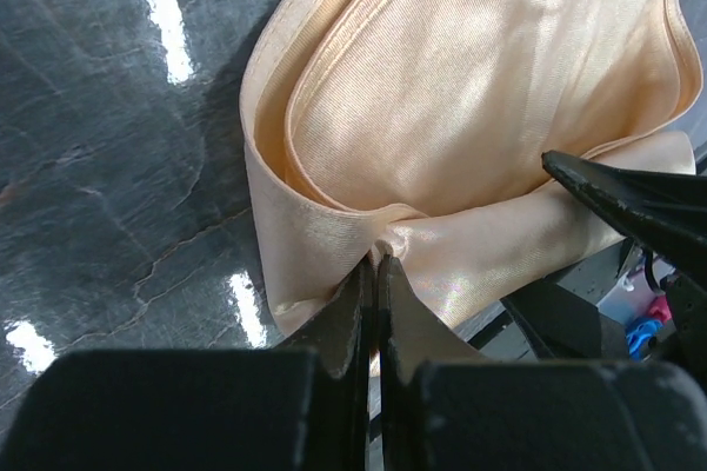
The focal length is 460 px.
Query: How should I move, left or right, to get my gripper in line with the napkin at (493, 78)? Tell me briefly.
Result: For the napkin at (493, 78), it's right.
Query: Is the napkin at (493, 78) still farther away than 30 mm along the line the tool tip is pointing? Answer yes or no.
Result: yes
